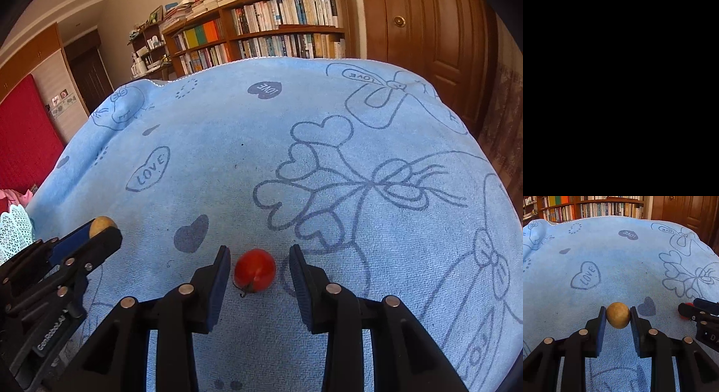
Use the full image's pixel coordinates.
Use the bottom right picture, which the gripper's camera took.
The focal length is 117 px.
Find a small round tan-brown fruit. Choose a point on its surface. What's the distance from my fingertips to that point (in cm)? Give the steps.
Where the fingertips would meet: pixel (617, 311), depth ≈ 13.1 cm
Small round tan-brown fruit: pixel (618, 315), depth ≈ 10.5 cm
Forward = object depth − fingertip depth = 10.5 − 13.1 = -2.6 cm
Right of the fingertips ≈ 0.1 cm
Down from the fingertips ≈ -0.3 cm
Distance = √(forward² + right² + down²) = √((-2.6)² + 0.1² + (-0.3)²) = 2.6 cm
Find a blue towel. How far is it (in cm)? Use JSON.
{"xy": [599, 255], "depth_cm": 27.3}
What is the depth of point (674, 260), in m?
0.275
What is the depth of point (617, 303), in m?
0.113
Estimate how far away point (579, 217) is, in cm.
126.4
